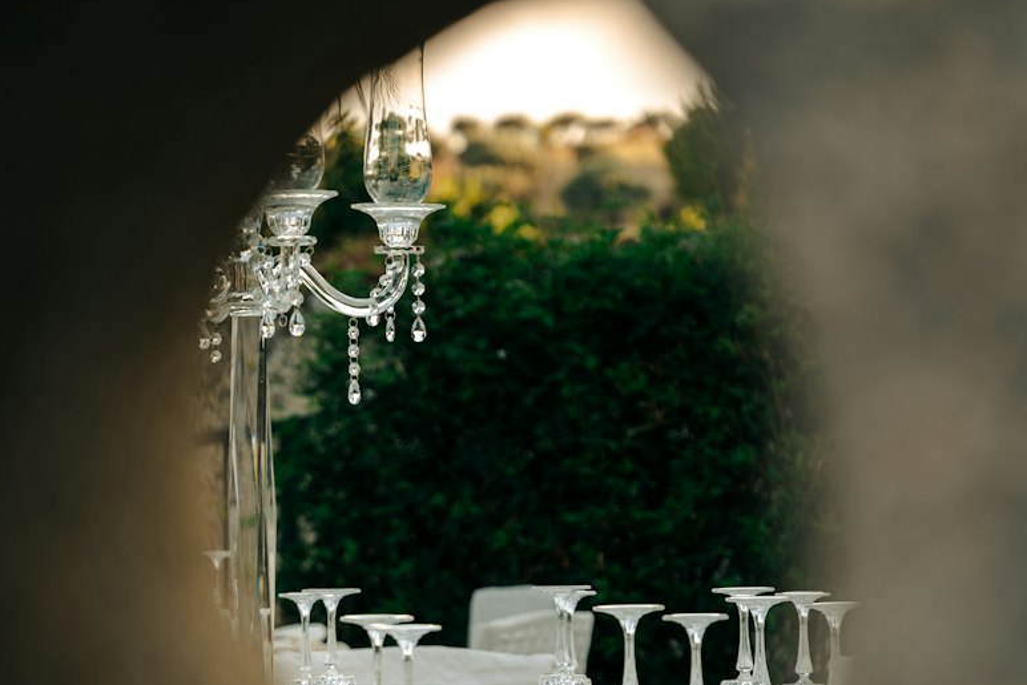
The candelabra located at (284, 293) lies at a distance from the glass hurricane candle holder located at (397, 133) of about 0.22 meters.
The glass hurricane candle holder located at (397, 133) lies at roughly 3.31 meters from the camera.
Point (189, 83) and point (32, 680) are 0.38 meters apart.
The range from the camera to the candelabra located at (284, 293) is 3.28 meters.
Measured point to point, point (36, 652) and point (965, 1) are 0.70 meters apart.
